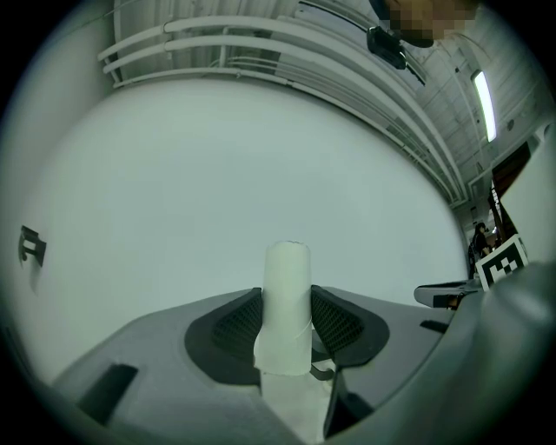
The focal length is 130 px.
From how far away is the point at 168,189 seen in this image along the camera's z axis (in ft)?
0.89

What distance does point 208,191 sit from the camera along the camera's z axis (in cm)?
30.1

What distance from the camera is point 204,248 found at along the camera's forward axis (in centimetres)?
25.1

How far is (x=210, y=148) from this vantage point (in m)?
0.36

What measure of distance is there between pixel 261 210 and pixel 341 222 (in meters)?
0.25

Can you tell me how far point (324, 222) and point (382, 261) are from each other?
10.43 inches

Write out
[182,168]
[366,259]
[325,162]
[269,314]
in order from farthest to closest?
[325,162]
[366,259]
[182,168]
[269,314]

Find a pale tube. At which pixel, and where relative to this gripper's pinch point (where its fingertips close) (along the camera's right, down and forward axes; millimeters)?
[287, 288], offset (-2, 2, -7)

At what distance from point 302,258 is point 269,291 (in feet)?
0.13

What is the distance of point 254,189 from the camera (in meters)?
0.34

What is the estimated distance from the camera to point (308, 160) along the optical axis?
46.0cm

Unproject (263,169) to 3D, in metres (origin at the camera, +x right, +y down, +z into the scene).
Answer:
(-0.050, -0.159, 0.377)

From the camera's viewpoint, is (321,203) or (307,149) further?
(307,149)

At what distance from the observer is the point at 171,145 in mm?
323

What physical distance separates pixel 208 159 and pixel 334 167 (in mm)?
460

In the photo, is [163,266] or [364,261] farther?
[364,261]

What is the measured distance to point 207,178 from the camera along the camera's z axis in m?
0.31

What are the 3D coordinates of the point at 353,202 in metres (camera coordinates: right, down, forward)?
(0.266, -0.074, 0.440)
